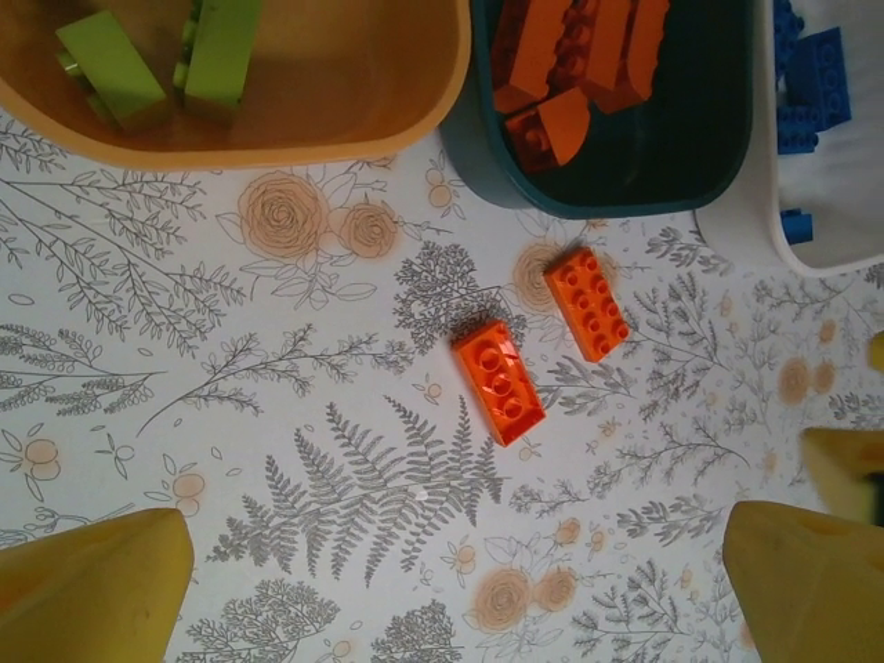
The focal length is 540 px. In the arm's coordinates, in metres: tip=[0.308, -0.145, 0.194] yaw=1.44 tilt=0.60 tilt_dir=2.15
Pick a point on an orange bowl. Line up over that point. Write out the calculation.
Orange bowl: at (401, 111)
Where the gripper would land: (280, 381)
Error right in the image ~ 0.049 m
Error up in the image ~ 0.118 m
Image right, in the arm's axes = (cos(yaw), sin(yaw)) = (cos(1.44), sin(1.44)) = (0.130, 0.991)
Image up, in the arm's axes = (-sin(yaw), cos(yaw)) = (-0.991, 0.130)
Move = error right * image right + error up * image up = 0.049 * (0.130, 0.991) + 0.118 * (-0.991, 0.130) = (-0.111, 0.064) m
Goal = tip + move = (0.308, -0.145) + (-0.111, 0.064) = (0.197, -0.081) m
Distance to move = sqrt((-0.111)**2 + 0.064**2) = 0.128 m
Lined up to begin with (within 0.02 m)? 0.128 >= 0.02, so no
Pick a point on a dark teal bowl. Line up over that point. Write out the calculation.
Dark teal bowl: at (622, 180)
Where the gripper would land: (280, 381)
Error right in the image ~ 0.200 m
Error up in the image ~ 0.105 m
Image right, in the arm's axes = (cos(yaw), sin(yaw)) = (cos(1.44), sin(1.44)) = (0.130, 0.991)
Image up, in the arm's axes = (-sin(yaw), cos(yaw)) = (-0.991, 0.130)
Move = error right * image right + error up * image up = 0.200 * (0.130, 0.991) + 0.105 * (-0.991, 0.130) = (-0.078, 0.212) m
Goal = tip + move = (0.308, -0.145) + (-0.078, 0.212) = (0.230, 0.067) m
Distance to move = sqrt((-0.078)**2 + 0.212**2) = 0.226 m
Lined up to begin with (within 0.02 m)? 0.226 >= 0.02, so no
